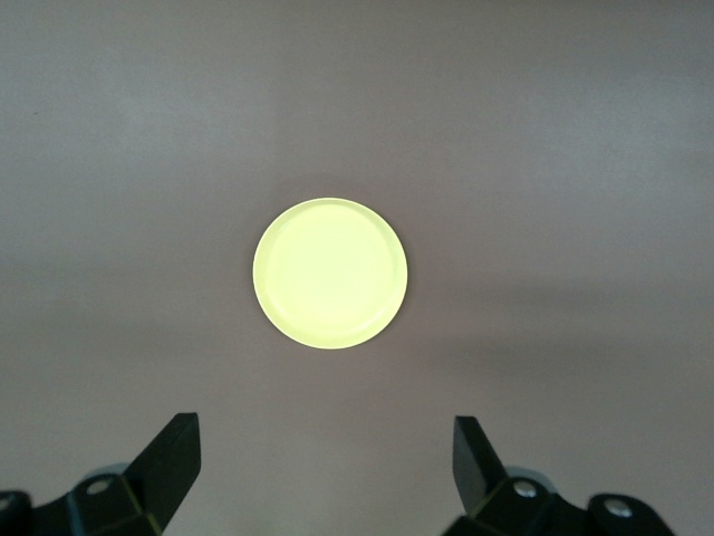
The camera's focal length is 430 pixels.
required vertical gripper shift to the yellow plate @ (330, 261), wrist frame = 27mm up
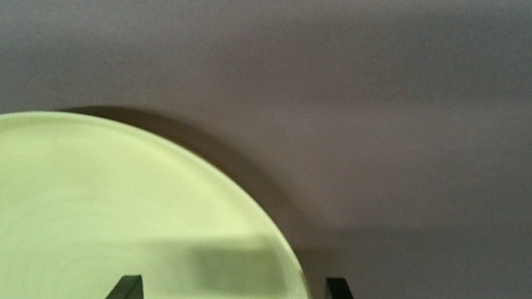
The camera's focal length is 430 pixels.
required vertical gripper shift to the yellow plate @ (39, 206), wrist frame = 34mm up
